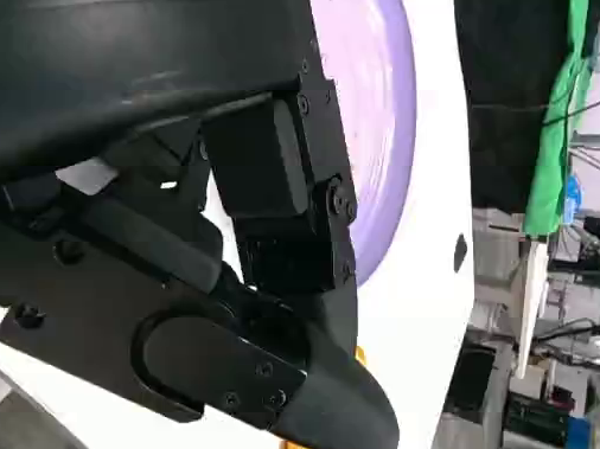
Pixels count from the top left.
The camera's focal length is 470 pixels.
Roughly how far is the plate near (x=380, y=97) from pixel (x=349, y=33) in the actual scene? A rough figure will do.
~60 mm
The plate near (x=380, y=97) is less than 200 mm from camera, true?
No
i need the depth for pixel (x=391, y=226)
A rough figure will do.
~347 mm
